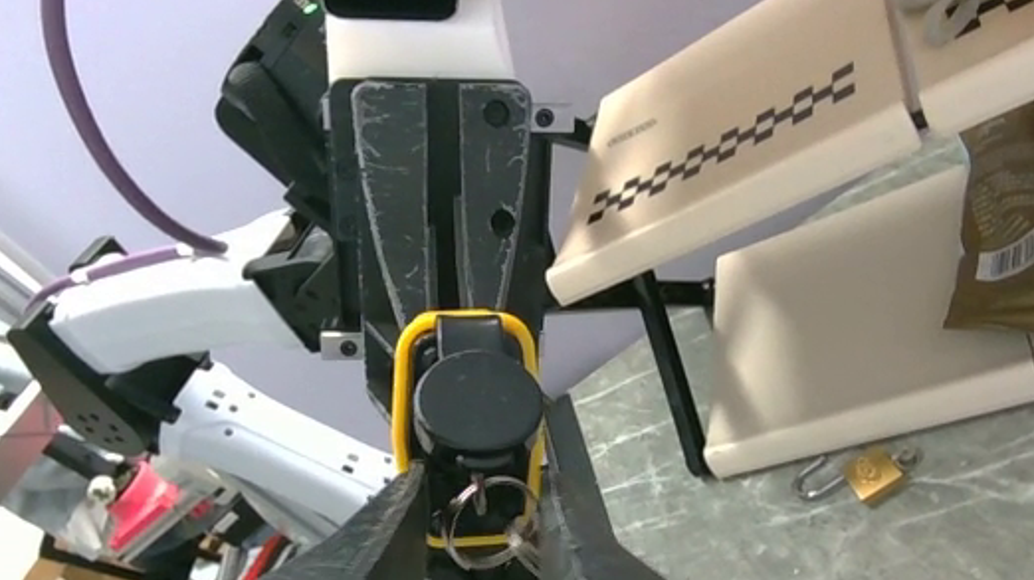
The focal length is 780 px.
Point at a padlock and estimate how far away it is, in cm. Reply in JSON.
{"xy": [872, 474], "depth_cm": 51.7}
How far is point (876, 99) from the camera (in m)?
0.400
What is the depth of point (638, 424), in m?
0.735
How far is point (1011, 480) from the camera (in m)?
0.466
